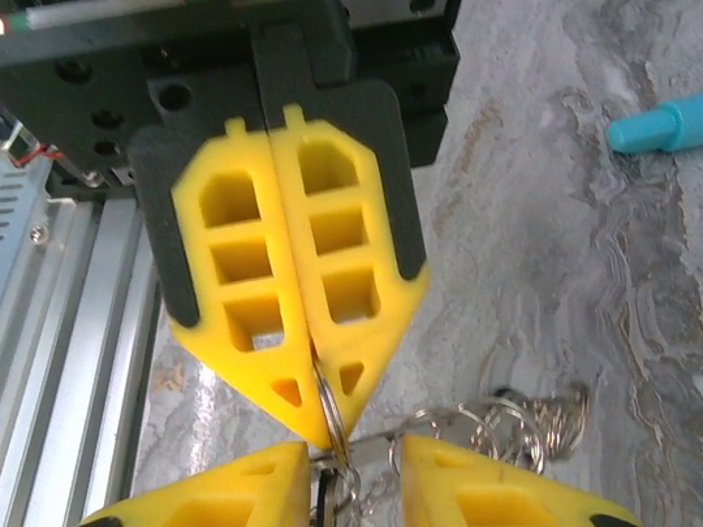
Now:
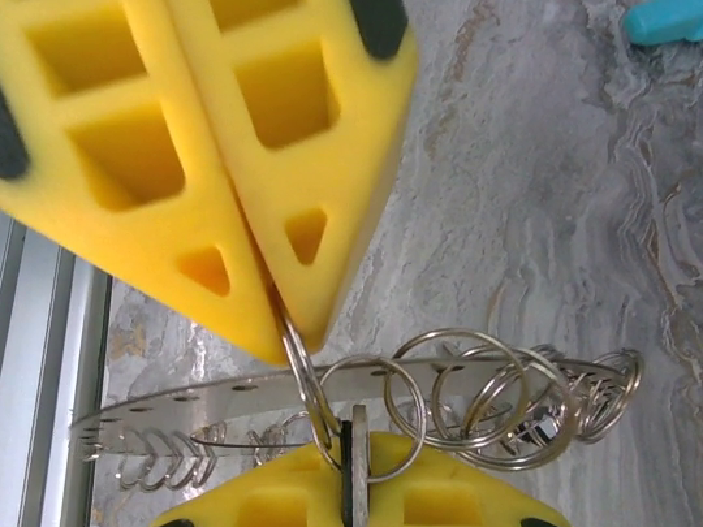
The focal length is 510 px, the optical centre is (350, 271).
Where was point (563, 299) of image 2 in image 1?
[545, 366]
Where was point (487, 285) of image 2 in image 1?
[481, 349]
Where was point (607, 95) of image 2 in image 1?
[591, 192]
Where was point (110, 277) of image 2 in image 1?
[156, 321]
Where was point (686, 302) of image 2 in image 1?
[652, 375]
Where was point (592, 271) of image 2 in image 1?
[572, 343]
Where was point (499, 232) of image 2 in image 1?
[493, 304]
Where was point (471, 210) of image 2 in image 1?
[470, 283]
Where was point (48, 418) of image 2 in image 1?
[94, 440]
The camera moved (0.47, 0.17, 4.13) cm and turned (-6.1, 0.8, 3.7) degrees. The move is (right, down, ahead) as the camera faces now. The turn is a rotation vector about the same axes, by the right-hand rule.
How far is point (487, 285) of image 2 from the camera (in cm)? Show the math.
In image 1: (481, 349)
Lens distortion: small
With the camera's turn undone = (481, 349) rotated by (6.1, -0.8, -3.7) degrees = (475, 286)
Disparity in x = 475 - 487 = -12 px
Pixels from centre = 475 - 350 = 125 px
Depth = (focal length · move right - pixels from centre · move ahead) / disparity = (510 · 0.47 - 125 · 4.13) / (-12) = (239.7 - 516.25) / (-12) = -276.55 / (-12) = 23.0 cm
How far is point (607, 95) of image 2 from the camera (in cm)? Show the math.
In image 1: (591, 192)
Lens distortion: small
With the camera's turn undone = (591, 192) rotated by (6.1, -0.8, -3.7) degrees = (581, 120)
Disparity in x = 581 - 607 = -26 px
Pixels from centre = 581 - 350 = 231 px
Depth = (focal length · move right - pixels from centre · move ahead) / disparity = (510 · 0.47 - 231 · 4.13) / (-26) = (239.7 - 954.03) / (-26) = -714.33 / (-26) = 27.5 cm
